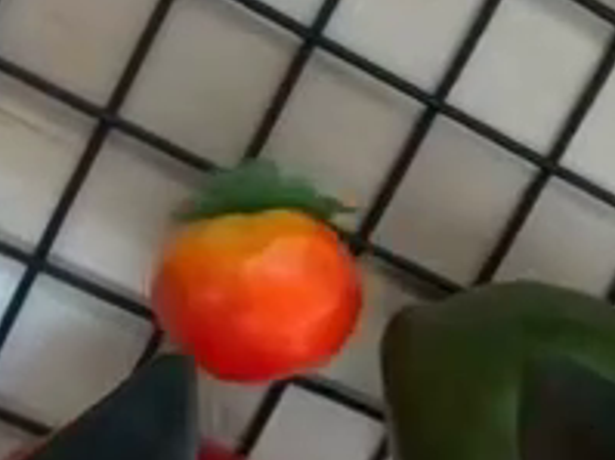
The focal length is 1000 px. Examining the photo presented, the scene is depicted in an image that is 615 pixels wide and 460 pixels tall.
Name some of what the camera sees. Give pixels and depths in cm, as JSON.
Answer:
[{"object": "small orange-red tomato", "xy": [254, 285], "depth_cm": 15.4}]

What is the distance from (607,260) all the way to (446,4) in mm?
60

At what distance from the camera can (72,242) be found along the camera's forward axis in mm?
178

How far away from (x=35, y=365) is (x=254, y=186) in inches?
2.14

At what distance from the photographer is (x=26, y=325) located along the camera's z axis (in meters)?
0.180

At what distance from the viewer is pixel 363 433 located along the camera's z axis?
0.196 m

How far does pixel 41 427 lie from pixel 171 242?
1.94 inches

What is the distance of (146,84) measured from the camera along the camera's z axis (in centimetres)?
17.4

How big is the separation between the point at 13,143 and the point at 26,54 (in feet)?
0.051

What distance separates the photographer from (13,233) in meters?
0.176

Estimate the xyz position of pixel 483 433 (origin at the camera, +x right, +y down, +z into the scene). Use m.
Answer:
(0.026, 0.031, 0.152)

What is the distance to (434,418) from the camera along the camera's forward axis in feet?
0.515

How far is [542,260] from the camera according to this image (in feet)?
0.639

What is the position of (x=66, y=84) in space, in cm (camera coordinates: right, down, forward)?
(-4.1, -2.5, 17.1)

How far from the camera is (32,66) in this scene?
170 mm
